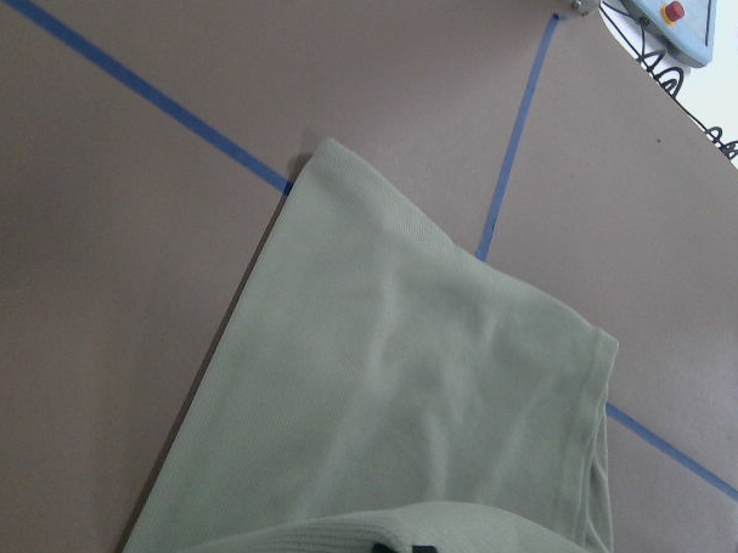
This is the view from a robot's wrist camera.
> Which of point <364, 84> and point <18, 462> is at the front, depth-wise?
Point <18, 462>
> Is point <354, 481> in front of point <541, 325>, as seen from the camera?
Yes
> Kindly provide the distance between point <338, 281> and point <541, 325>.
Approx. 192 millimeters
